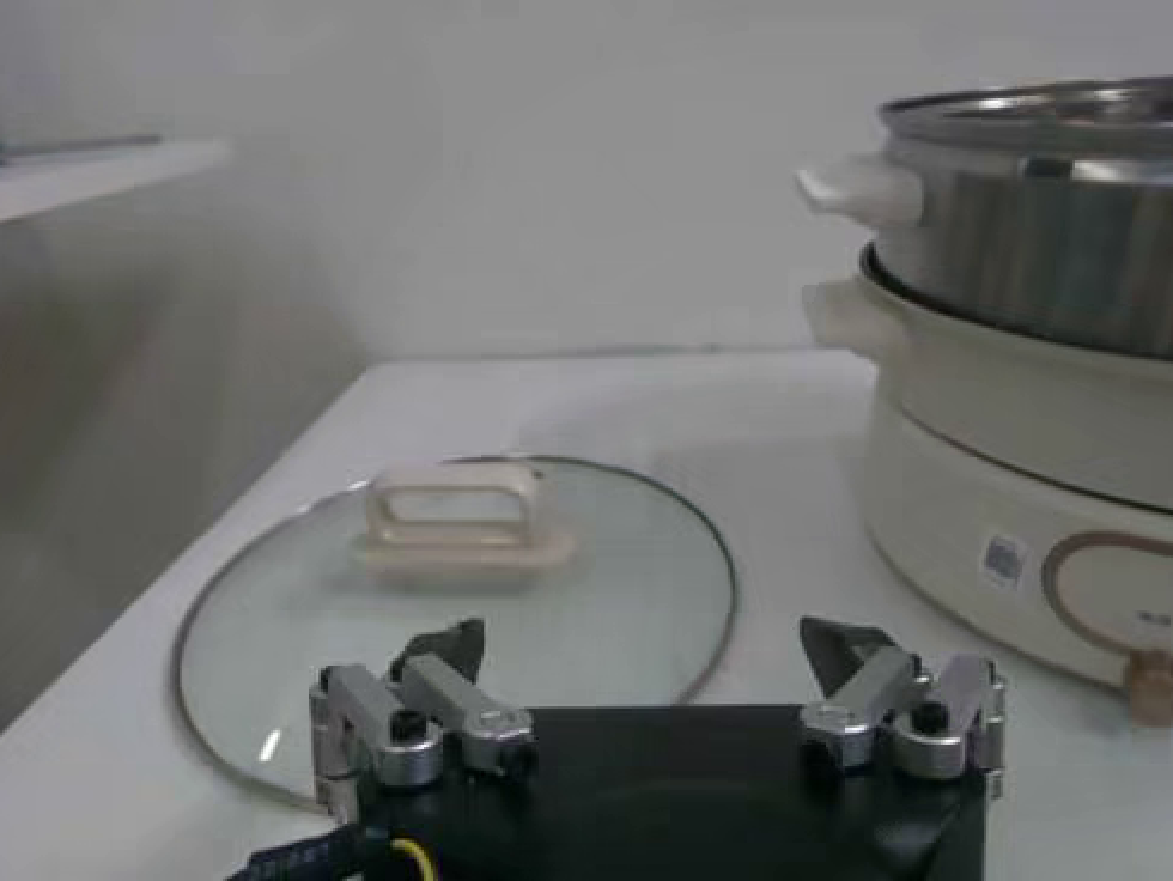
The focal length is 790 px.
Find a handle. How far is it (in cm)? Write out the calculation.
Pixel: (870, 190)
Opposite edges: (800, 191), (922, 191)
Size in pixels = 922 − 800 = 122 px
Real size ≈ 5.0 cm
Depth = focal length × real size / size in pixels = 790 × 5.0 / 122 = 32.4 cm
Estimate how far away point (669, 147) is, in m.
0.656
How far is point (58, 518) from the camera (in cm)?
86.3
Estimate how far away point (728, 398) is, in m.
0.630
